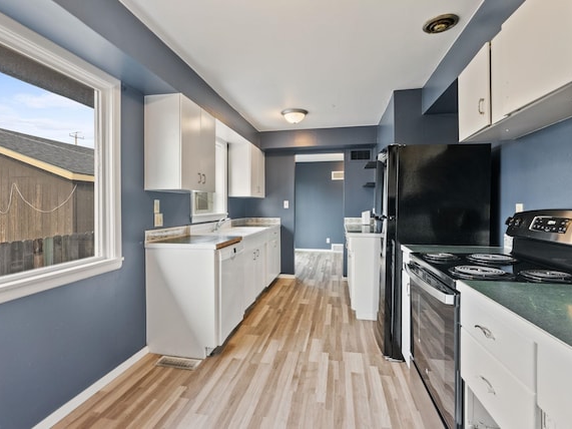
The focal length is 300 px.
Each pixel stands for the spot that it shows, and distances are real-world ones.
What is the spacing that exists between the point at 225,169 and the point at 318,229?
379 centimetres

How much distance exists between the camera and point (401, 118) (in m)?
2.97

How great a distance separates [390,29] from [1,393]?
2.93 m

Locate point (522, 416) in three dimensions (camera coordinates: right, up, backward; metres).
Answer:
(0.65, -0.56, -0.85)

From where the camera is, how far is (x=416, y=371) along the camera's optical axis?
1.78 m

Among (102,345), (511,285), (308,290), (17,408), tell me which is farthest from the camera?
(308,290)

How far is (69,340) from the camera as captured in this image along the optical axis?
1702 mm

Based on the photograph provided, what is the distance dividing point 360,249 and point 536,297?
218 cm

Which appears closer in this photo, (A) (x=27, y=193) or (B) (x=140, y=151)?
(A) (x=27, y=193)

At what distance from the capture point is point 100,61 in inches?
71.4

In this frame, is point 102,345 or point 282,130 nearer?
point 102,345

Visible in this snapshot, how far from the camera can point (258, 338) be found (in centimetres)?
271

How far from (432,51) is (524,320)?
2.10 meters

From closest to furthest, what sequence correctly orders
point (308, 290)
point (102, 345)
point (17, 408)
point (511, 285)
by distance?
1. point (511, 285)
2. point (17, 408)
3. point (102, 345)
4. point (308, 290)

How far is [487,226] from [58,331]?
284 cm

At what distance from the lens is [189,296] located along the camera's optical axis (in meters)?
2.32

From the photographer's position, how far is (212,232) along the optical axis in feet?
11.7

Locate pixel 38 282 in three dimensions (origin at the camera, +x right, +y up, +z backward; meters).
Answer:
(-1.29, -0.35, -1.51)

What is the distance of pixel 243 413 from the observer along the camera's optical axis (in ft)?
5.63

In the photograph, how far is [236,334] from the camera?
2.79m

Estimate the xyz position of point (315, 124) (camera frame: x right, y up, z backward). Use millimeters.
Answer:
(411, 1290, -4303)

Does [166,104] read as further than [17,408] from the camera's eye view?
Yes

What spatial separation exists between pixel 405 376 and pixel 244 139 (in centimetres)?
323
